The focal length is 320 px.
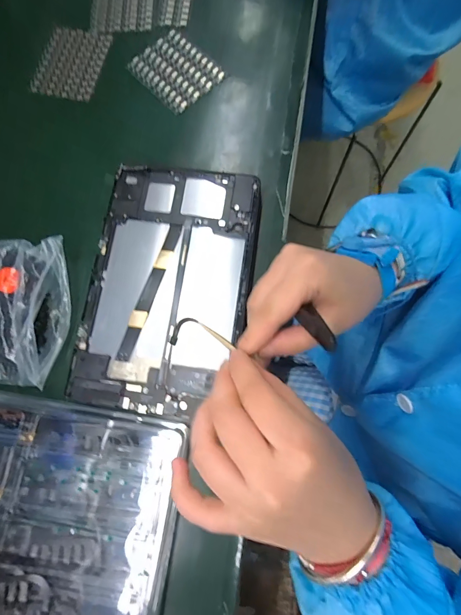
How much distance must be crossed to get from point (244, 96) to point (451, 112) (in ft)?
4.361

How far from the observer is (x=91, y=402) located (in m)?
0.289

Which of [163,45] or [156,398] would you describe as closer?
[156,398]

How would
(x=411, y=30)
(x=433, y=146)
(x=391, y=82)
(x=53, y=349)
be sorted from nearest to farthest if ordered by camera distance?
(x=53, y=349), (x=411, y=30), (x=391, y=82), (x=433, y=146)

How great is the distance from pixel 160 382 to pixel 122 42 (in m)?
0.419

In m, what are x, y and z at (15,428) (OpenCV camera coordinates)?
(-0.188, 0.106, 0.282)

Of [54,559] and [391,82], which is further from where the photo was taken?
[391,82]

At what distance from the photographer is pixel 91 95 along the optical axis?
15.24 inches

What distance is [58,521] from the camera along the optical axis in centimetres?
26.2

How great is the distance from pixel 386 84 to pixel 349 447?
63.0 cm

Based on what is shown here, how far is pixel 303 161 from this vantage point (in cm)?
105.6

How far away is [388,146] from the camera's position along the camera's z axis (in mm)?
1179

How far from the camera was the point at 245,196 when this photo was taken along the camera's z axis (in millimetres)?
325

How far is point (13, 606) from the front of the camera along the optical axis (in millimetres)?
243

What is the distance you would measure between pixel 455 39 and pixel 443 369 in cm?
56.9

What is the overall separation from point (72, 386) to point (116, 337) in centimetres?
5.7

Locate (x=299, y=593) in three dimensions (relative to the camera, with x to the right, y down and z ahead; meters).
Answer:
(0.042, 0.172, 0.195)

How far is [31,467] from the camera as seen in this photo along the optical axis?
0.273 m

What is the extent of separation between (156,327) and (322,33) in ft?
1.837

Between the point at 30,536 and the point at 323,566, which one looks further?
the point at 30,536

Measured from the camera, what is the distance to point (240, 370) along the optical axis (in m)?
0.180

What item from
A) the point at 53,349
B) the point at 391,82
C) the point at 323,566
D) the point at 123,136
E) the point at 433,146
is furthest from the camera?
the point at 433,146

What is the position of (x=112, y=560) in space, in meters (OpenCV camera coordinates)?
(-0.094, 0.200, 0.256)
